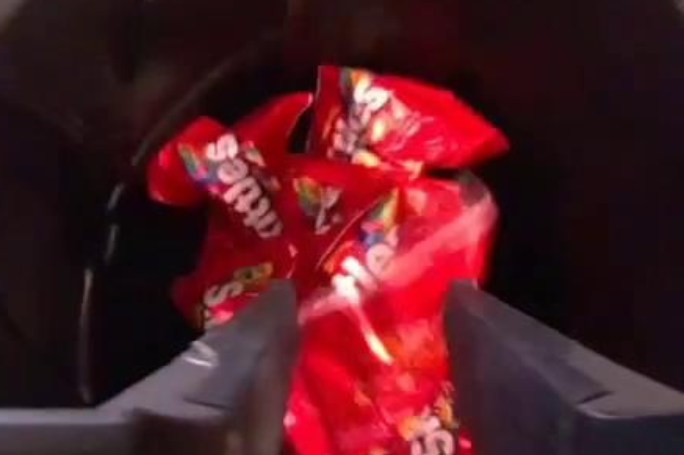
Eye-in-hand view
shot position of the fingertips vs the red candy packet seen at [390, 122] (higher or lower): Lower.
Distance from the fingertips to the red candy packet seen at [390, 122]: 6.7 cm.
